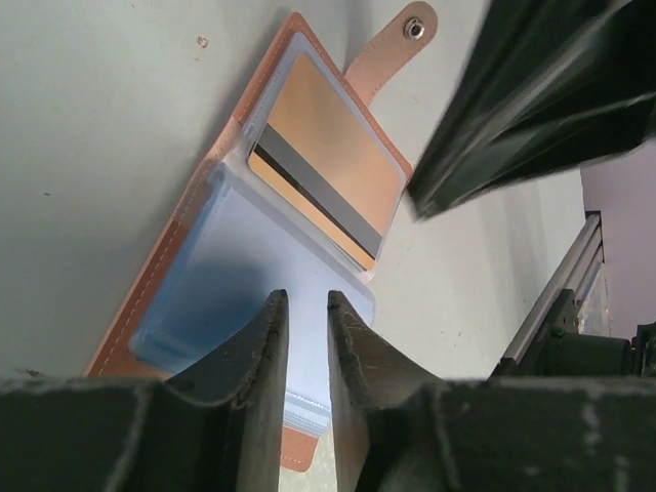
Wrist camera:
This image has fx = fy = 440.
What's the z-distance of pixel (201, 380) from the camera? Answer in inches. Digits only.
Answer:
2.9
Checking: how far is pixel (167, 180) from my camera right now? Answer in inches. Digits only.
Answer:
5.5
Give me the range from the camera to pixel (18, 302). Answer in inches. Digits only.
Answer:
4.3
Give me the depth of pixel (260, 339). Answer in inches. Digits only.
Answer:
3.9
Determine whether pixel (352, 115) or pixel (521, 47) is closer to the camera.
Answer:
pixel (521, 47)
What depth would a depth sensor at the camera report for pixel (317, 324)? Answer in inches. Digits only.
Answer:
6.9
